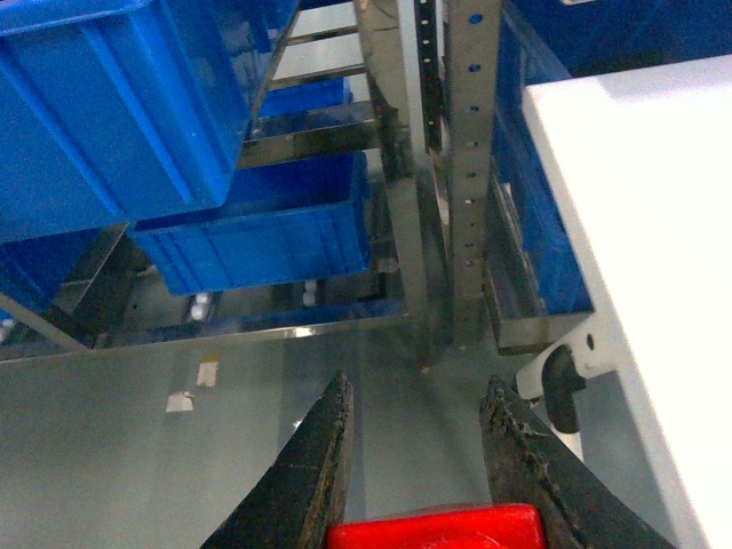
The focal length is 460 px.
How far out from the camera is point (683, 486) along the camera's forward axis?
230 mm

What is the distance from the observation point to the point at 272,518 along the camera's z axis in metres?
0.062

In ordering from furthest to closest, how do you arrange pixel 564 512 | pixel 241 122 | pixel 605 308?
1. pixel 241 122
2. pixel 605 308
3. pixel 564 512

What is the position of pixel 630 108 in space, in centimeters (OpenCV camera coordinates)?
(21.2, -14.5, 37.5)

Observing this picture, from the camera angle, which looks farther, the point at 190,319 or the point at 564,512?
the point at 190,319

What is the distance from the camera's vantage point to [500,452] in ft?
0.276

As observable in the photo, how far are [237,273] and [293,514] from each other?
878 mm

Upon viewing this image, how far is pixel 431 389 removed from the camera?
104.3 cm

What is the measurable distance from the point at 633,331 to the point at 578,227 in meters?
0.089

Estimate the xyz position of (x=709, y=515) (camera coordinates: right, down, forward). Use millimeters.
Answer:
(161, 112, 218)

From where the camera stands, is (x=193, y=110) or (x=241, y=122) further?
(x=241, y=122)

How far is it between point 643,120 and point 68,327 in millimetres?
974

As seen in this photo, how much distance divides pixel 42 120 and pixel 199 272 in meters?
0.601

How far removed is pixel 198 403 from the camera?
1132 mm

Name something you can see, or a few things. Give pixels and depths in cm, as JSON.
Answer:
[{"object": "red block", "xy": [435, 531], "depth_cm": 6.5}]

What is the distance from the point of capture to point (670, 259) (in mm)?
288

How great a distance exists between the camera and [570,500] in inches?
2.53

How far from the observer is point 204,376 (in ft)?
3.855
